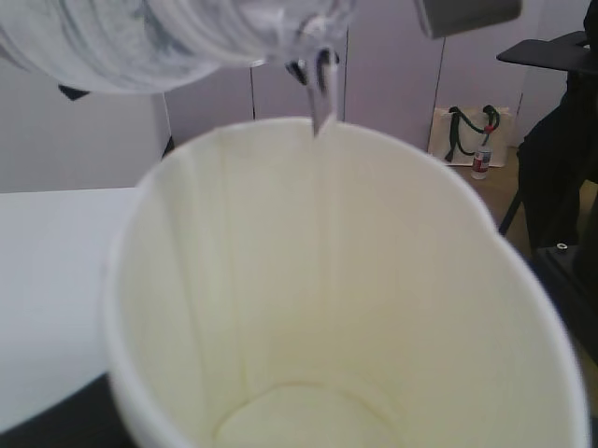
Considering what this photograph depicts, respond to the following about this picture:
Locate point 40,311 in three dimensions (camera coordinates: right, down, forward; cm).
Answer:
(-18.4, 7.3, 33.0)

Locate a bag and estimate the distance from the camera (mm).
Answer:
(467, 135), 2010 mm

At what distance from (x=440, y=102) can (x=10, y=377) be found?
2001mm

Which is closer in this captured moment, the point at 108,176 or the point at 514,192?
the point at 108,176

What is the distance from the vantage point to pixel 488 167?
196.7 centimetres

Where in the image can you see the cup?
(327, 309)

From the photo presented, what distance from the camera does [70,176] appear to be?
42.58 inches

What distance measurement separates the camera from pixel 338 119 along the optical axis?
204.6 cm

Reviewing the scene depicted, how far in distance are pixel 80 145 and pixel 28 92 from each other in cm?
23.6

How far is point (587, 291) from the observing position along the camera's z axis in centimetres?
31.1

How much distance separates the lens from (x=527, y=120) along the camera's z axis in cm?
211.1

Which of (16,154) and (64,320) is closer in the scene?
(64,320)

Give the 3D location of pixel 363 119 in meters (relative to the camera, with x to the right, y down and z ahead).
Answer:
(0.290, -0.398, 2.056)

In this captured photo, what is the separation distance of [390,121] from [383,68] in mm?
243

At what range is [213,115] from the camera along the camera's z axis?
201.0 centimetres

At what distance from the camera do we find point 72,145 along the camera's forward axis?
109.8 cm

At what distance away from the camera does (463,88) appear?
6.566 ft

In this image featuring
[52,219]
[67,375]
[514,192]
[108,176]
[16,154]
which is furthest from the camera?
[514,192]

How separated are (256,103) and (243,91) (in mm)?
72
